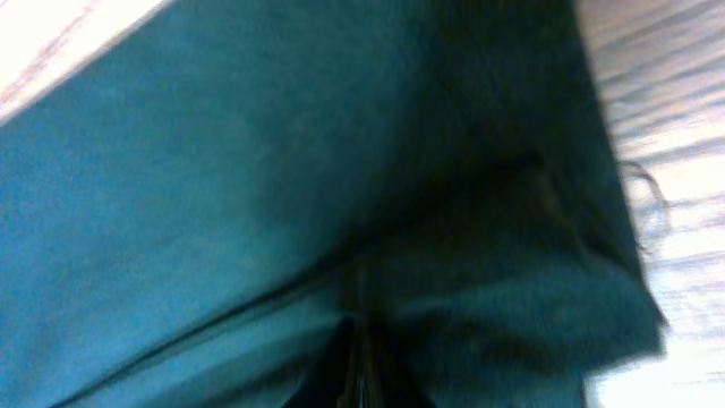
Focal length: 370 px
[request] Calculate the end-effector-frame translation, excluding approach, that aligns the gripper with the cloth at x=270, y=136. Round it. Tell me briefly.
[reply] Roughly 2 centimetres left and 5 centimetres up.
